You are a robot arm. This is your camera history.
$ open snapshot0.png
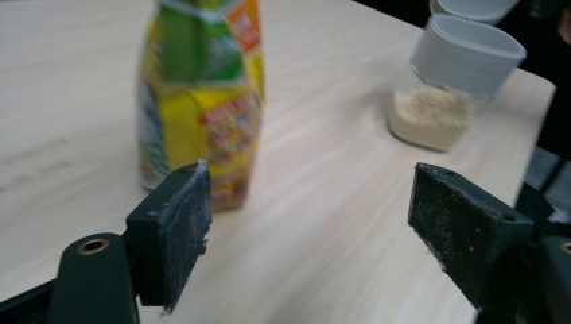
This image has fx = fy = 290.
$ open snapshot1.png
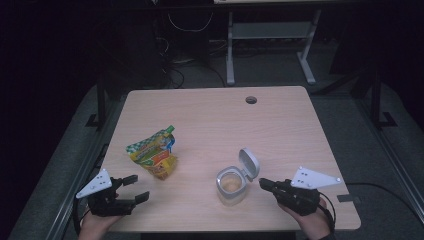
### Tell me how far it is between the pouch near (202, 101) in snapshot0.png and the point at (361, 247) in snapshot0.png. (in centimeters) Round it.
14 cm.

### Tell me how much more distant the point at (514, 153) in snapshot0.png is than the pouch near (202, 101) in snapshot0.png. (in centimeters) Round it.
18 cm.

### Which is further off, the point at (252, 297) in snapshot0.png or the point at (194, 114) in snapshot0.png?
The point at (252, 297) in snapshot0.png.

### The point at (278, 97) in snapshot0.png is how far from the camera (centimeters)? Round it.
32 cm.

